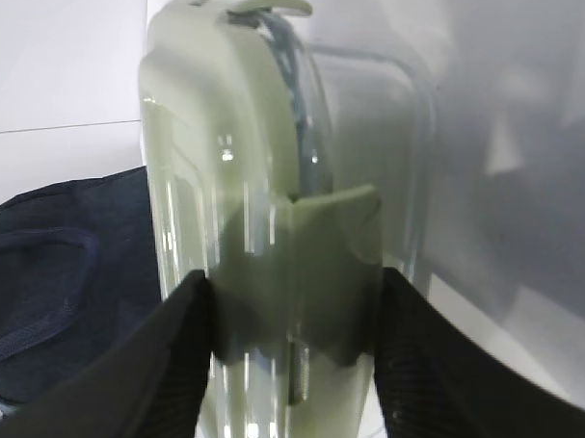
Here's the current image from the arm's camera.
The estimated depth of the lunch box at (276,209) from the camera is 8.5 cm.
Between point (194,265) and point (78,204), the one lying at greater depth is point (78,204).
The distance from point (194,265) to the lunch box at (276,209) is 5.8 cm.
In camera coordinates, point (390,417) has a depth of 10.1 cm.
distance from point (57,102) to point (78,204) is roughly 36.2 cm
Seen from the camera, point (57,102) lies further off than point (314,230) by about 65.4 cm.
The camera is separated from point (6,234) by 42.6 cm.
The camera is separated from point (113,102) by 76.9 cm.
